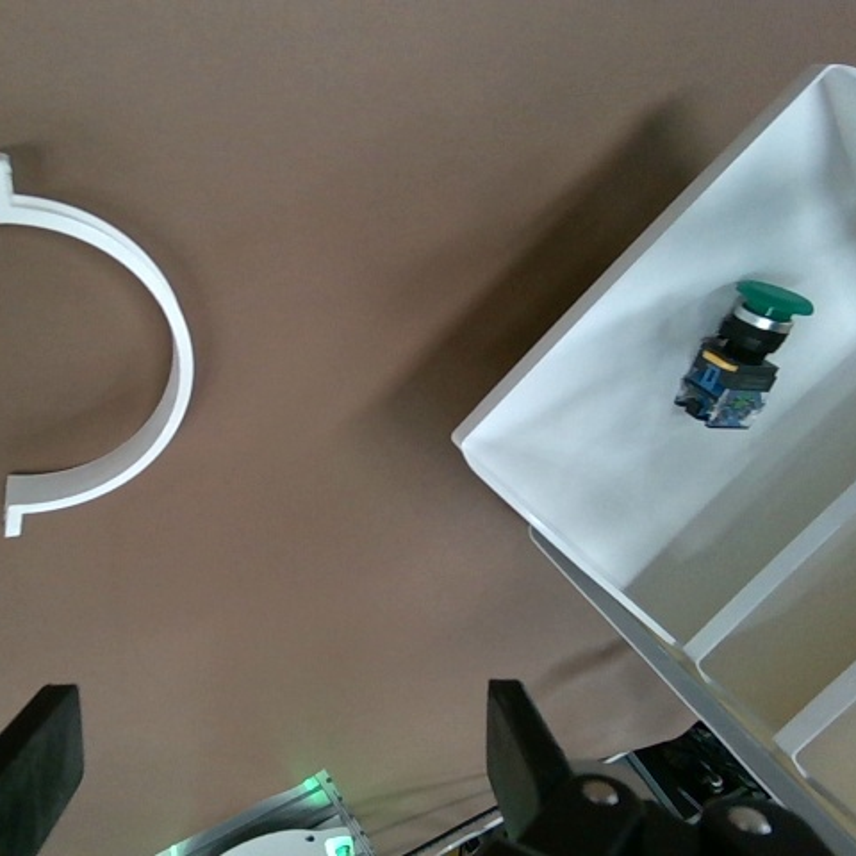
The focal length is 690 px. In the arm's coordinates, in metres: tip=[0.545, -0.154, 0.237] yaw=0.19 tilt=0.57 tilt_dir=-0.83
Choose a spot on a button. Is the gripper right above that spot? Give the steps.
Button: pixel (746, 353)
Going straight down, the gripper lands at: (159, 317)
Error right in the image ≈ 0.304 m
Error up in the image ≈ -0.029 m
Image right, in the arm's axes = (cos(yaw), sin(yaw)) = (cos(0.19), sin(0.19)) = (0.982, 0.189)
Image up, in the arm's axes = (-sin(yaw), cos(yaw)) = (-0.189, 0.982)
Move = error right × image right + error up × image up = 0.304 × (0.982, 0.189) + (-0.029) × (-0.189, 0.982) = (0.304, 0.029) m
New position = tip + move = (0.545, -0.154) + (0.304, 0.029) = (0.849, -0.125) m
Distance to move = √(0.304² + 0.029²) = 0.305 m
Lined up (within 0.02 m)? 0.305 ≥ 0.02, so no
